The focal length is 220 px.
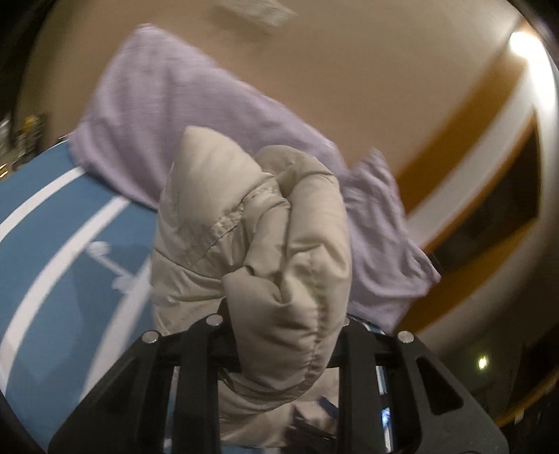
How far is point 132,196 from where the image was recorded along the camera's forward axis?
35.2 cm

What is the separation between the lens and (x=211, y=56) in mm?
361

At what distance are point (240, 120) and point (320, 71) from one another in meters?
0.237

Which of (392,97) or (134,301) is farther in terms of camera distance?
(392,97)

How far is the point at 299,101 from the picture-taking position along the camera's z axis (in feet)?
1.427

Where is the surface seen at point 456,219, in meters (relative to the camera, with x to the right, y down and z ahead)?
(0.711, -0.031, 0.635)

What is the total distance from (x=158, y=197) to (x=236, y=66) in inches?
13.43

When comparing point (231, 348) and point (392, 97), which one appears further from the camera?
point (392, 97)

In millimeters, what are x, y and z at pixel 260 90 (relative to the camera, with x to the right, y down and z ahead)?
(-41, -314, 420)

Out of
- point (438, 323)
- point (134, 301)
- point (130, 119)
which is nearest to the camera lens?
point (134, 301)

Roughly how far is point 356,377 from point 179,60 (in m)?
0.495

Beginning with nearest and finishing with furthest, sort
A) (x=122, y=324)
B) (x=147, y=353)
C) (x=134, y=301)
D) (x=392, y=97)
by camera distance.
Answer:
1. (x=147, y=353)
2. (x=122, y=324)
3. (x=134, y=301)
4. (x=392, y=97)

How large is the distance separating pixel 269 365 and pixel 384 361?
44 millimetres

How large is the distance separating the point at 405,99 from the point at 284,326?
60.5 cm

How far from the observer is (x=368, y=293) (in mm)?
572

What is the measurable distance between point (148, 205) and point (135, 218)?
0.146 ft

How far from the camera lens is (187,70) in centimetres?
29.7

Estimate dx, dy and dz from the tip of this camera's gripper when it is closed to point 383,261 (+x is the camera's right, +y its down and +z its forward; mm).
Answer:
(284, 56, 394)

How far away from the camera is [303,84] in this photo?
411 mm

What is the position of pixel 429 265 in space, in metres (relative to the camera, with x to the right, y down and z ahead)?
(0.555, 0.141, 0.631)

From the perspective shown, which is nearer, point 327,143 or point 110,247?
point 110,247

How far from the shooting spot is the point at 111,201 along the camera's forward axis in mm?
317

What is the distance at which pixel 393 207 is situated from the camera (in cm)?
48.8

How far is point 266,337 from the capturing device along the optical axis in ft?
0.212

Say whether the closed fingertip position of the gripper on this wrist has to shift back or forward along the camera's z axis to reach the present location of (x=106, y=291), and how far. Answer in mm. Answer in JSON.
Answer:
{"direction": "forward", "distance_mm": 93}

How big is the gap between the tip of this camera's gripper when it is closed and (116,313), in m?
0.251

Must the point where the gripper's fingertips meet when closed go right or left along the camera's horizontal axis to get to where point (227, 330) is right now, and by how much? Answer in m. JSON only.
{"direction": "left", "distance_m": 0.020}
